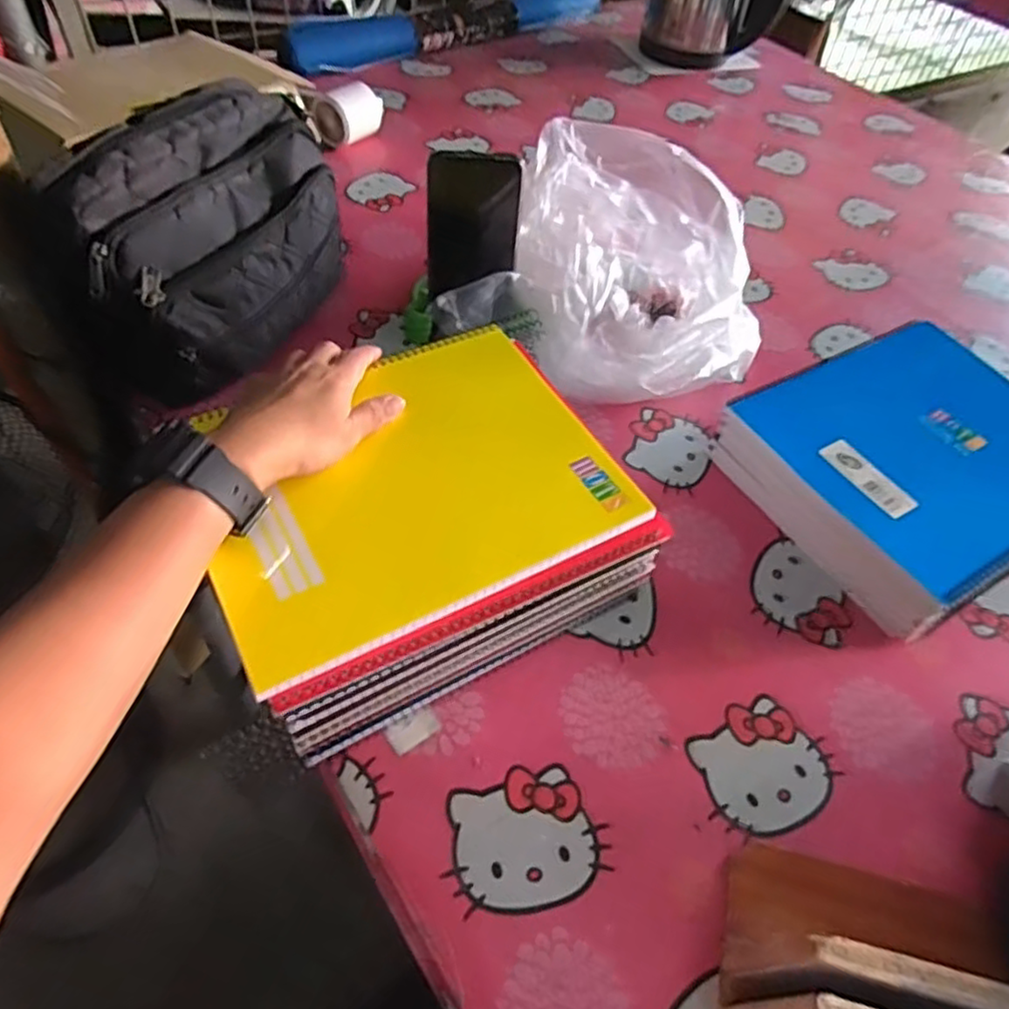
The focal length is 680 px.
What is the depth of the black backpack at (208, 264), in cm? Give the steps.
Endpoints: (86, 302), (328, 165)
Actual size ≈ 22.5 cm
Size in pixels = √((328 − 86)² + (302 − 165)²) = 278 px
Depth = focal length × actual size ÷ size in pixels = 680 × 22.5 ÷ 278 = 55.0 cm
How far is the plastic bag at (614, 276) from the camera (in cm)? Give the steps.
Endpoints: (623, 126), (623, 404)
Actual size ≈ 26.4 cm
Size in pixels = 404 − 126 = 278 px
Depth = focal length × actual size ÷ size in pixels = 680 × 26.4 ÷ 278 = 64.6 cm
